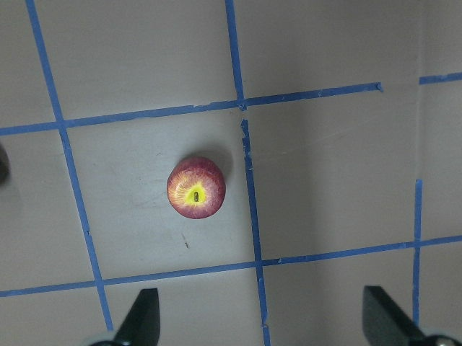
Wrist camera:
The axial distance from the jaws to the apple located at (x=196, y=187) is 25 cm.
Before approaching the apple located at (x=196, y=187), the arm must first move 6 cm to the left and 1 cm up.
